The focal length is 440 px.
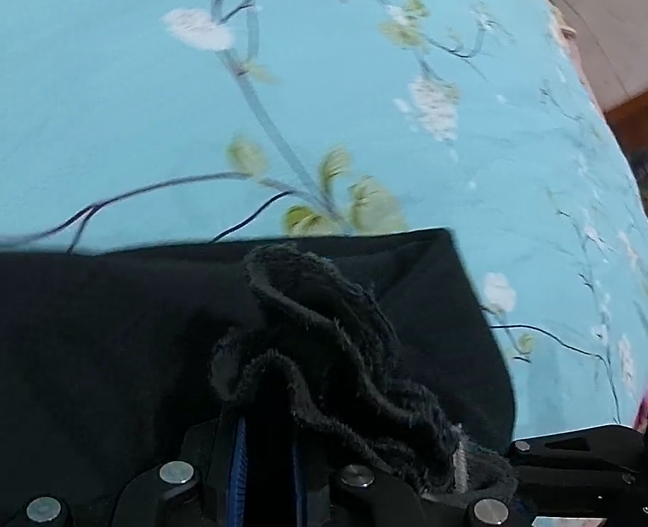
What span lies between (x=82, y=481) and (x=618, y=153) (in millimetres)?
862

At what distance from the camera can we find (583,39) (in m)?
1.481

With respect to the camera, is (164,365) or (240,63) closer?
(164,365)

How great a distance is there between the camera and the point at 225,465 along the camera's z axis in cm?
8.3

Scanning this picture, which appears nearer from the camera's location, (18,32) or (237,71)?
(18,32)

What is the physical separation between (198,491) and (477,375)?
16.0cm

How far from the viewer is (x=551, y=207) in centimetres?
36.9

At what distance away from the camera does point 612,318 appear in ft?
1.346

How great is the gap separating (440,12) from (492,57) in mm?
75

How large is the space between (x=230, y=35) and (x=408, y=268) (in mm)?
142

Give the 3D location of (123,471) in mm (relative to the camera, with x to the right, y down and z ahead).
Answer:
(-59, 63, 111)

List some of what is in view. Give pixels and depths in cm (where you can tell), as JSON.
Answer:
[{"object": "pants", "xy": [314, 346]}, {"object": "blue floral bedsheet", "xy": [31, 50], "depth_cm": 12.2}]

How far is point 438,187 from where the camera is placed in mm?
259

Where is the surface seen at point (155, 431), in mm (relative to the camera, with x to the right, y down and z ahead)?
(-51, 52, 120)

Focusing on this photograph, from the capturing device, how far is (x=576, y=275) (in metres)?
0.365

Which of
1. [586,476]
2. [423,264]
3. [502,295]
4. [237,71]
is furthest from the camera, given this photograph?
[502,295]

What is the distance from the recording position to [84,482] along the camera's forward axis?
0.104 meters

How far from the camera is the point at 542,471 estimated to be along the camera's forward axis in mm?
155
